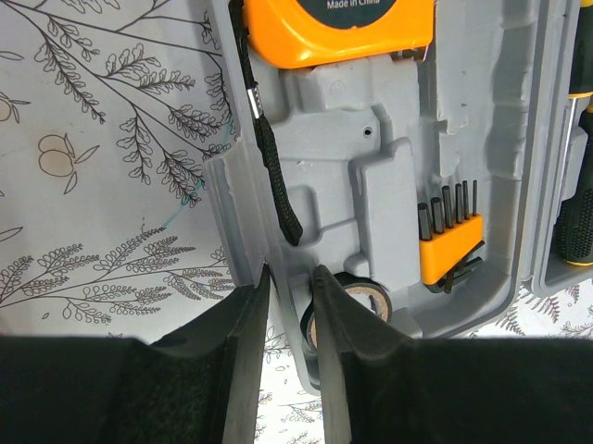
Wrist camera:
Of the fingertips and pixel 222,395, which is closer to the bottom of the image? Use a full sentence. Pixel 222,395 is closer to the bottom edge than the fingertips.
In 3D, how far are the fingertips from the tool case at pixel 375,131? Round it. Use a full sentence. The gap from the gripper tips to the tool case at pixel 375,131 is around 6 centimeters.
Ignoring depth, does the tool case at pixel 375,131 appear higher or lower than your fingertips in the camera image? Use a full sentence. In the camera image, the tool case at pixel 375,131 appears higher than the fingertips.
